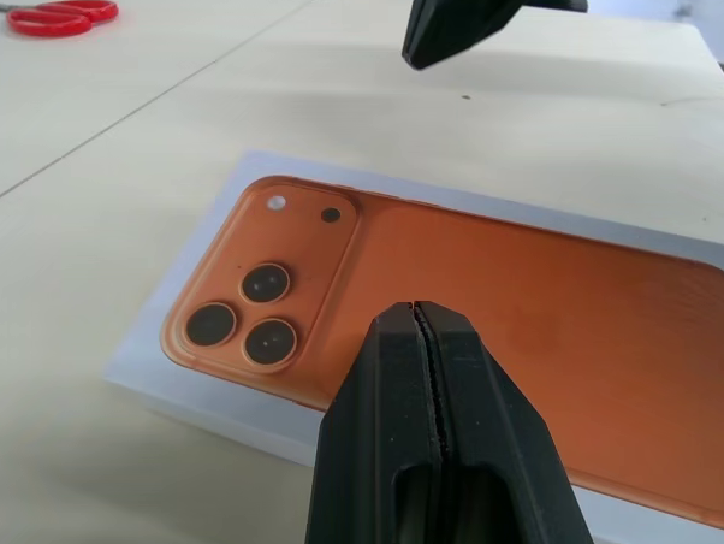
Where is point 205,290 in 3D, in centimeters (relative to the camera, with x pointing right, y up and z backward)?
(-4.3, -0.5, -13.1)

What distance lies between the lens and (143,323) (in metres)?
0.131

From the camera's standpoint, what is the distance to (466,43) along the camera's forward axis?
145mm

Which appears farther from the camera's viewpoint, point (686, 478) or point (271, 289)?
point (271, 289)

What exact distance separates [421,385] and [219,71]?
0.356 metres

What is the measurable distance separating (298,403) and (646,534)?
0.074 m

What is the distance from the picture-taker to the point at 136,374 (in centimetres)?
12.4

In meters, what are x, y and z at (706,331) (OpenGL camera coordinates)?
(0.086, -0.015, -0.115)

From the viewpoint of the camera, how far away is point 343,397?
0.228 ft

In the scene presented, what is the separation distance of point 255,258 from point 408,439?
0.090 metres

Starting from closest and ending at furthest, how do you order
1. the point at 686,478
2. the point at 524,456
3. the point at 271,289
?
the point at 524,456, the point at 686,478, the point at 271,289

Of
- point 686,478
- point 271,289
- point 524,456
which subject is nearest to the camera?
point 524,456

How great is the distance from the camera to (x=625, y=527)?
8.8 centimetres

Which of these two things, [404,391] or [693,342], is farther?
[693,342]

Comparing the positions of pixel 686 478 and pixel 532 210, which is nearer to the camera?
pixel 686 478

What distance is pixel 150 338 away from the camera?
12.8 cm

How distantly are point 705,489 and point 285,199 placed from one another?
0.130m

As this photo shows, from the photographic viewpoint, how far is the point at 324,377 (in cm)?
11.3

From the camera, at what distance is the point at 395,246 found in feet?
0.451

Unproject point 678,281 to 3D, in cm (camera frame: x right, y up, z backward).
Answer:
(8.5, -0.2, -12.4)

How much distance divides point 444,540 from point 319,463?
0.064ft

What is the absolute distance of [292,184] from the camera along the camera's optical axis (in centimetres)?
15.7
